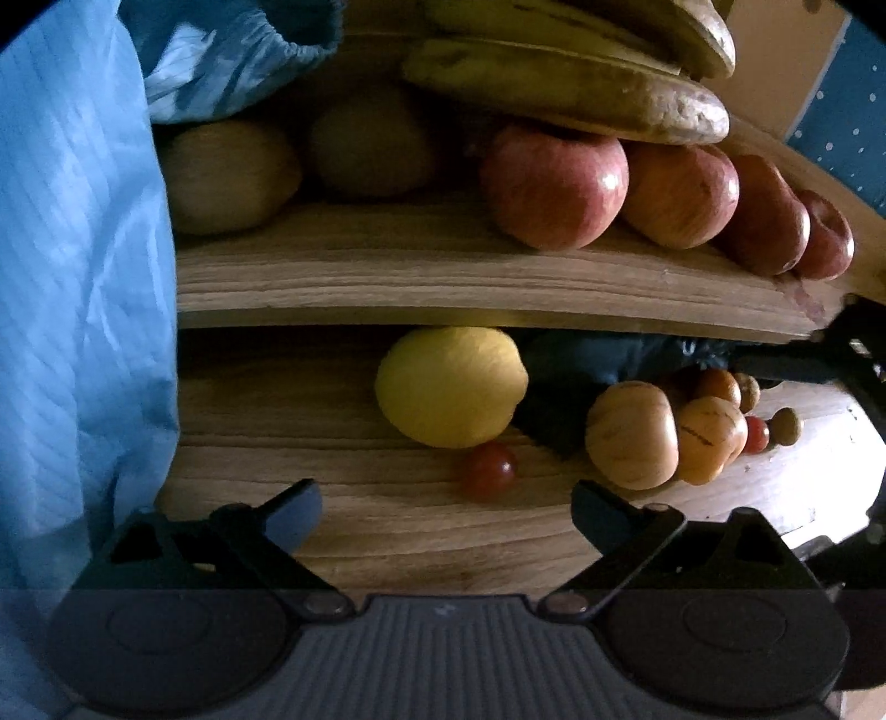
Would a photo of the small red cherry tomato at (487, 471) taken from the same distance as one of the lemon at (447, 386) show it smaller?
A) no B) yes
B) yes
Compared with the small red cherry tomato at (487, 471), is the lemon at (447, 386) the object that calls for a wider grip from the robot hand?
A) no B) yes
B) yes
